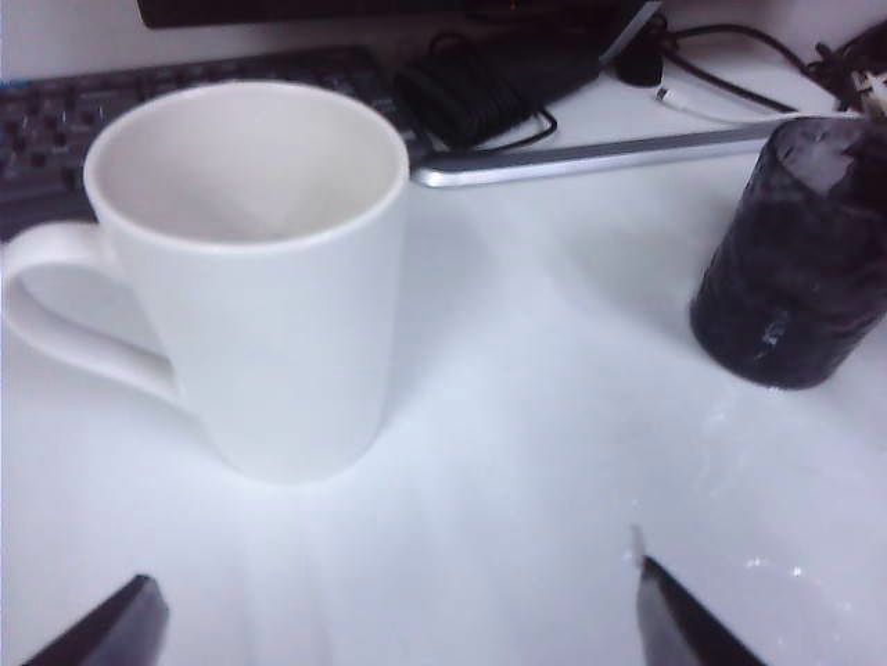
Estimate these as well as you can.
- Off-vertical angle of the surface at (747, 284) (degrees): 9 deg
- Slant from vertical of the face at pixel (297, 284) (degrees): 1 deg
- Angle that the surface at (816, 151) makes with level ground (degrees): 61 deg
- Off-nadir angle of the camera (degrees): 42 deg
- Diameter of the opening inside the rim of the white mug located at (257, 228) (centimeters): 7.8 centimetres
